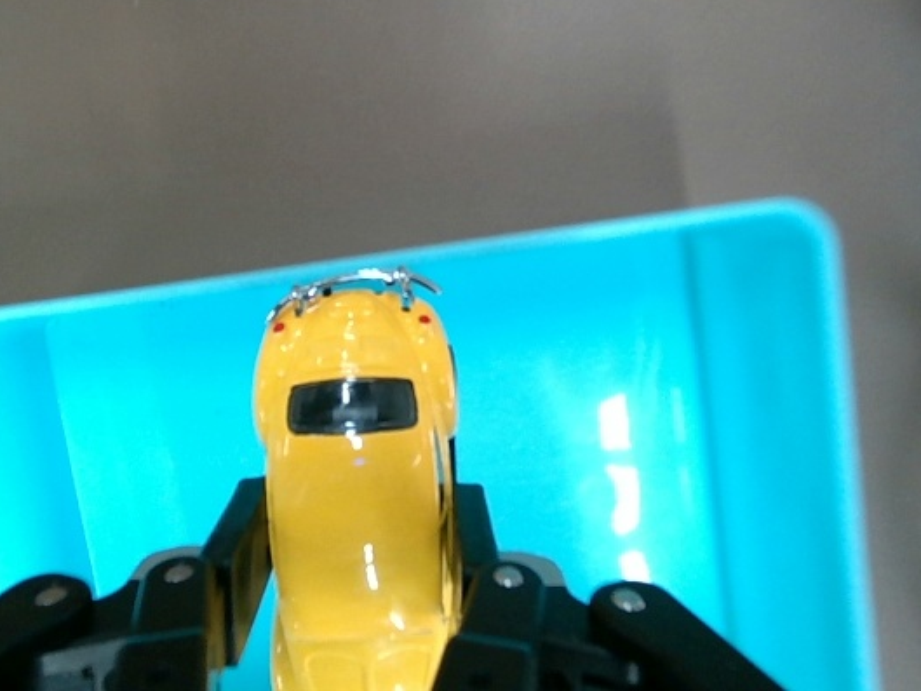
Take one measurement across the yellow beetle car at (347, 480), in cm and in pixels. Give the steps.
Real span ≈ 4.1 cm
Opposite edges: (266, 482), (451, 478)
Span in the image = √((451 - 266)² + (482 - 478)²) = 185 px
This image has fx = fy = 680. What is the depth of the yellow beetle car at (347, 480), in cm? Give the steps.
Depth = focal length · real span / span in the image = 680 · 4.1 / 185 = 15.1 cm
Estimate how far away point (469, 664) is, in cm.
8.7
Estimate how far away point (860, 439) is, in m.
0.278
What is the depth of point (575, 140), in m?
0.279
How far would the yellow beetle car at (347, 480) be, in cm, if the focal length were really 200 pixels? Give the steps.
Depth = focal length · real span / span in the image = 200 · 4.1 / 185 = 4.4 cm
